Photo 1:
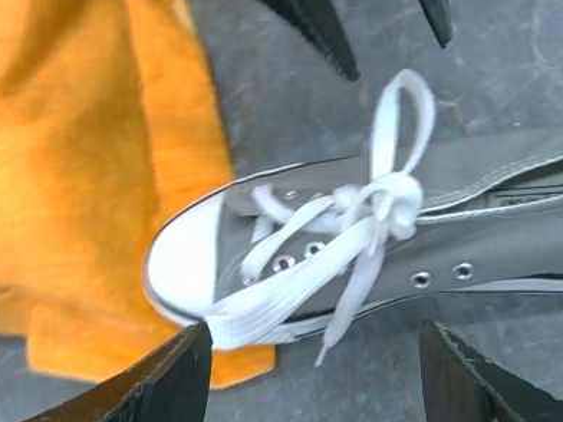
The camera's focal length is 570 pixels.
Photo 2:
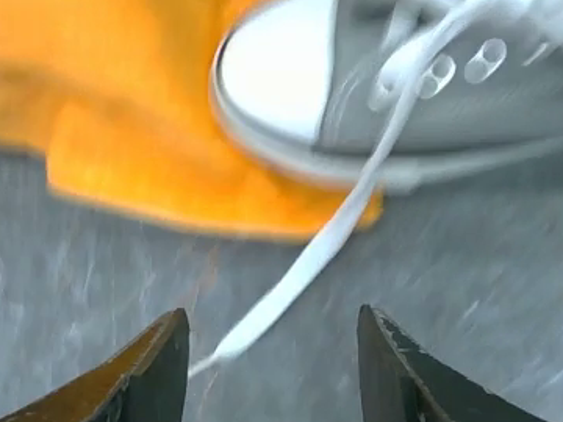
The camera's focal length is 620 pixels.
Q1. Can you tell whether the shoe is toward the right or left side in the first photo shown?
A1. right

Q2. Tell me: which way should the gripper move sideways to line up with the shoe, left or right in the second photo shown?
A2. right

